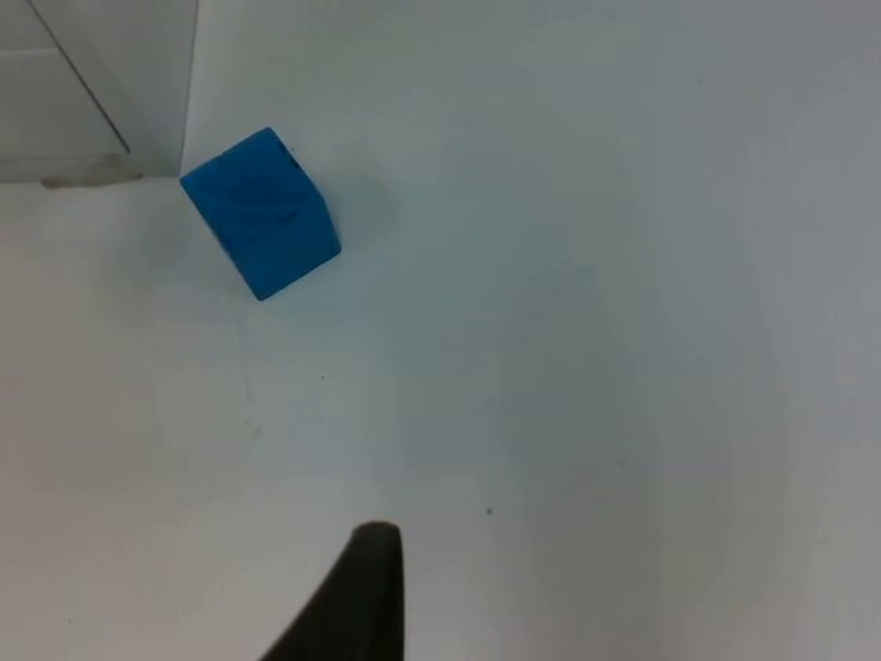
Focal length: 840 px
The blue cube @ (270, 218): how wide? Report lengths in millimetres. ~49 millimetres
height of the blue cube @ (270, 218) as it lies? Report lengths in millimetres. ~53 millimetres
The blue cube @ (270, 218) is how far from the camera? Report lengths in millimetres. ~377 millimetres
